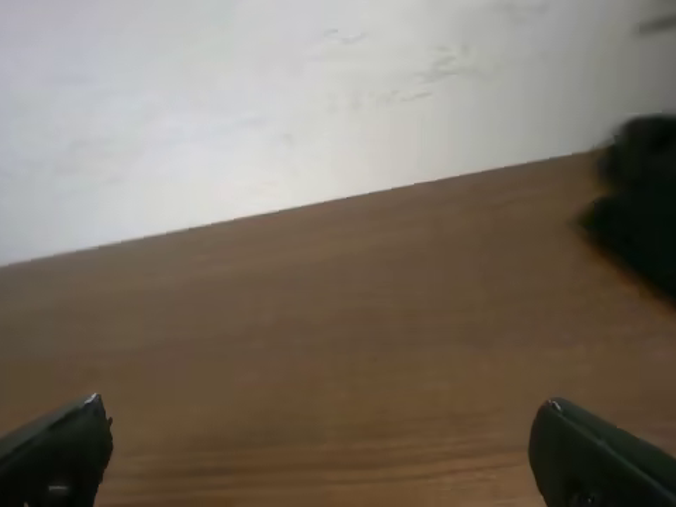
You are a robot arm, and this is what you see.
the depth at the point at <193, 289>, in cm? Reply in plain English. The point at <193, 289> sits 50.2 centimetres from the camera.
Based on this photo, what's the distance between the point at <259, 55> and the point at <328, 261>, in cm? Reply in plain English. Measured in 3D, the distance from the point at <259, 55> to the point at <328, 261> is 26.4 centimetres.
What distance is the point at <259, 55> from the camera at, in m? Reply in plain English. The point at <259, 55> sits 0.542 metres from the camera.
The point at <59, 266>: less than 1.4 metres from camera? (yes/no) Yes.
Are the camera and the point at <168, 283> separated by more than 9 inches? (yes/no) Yes.
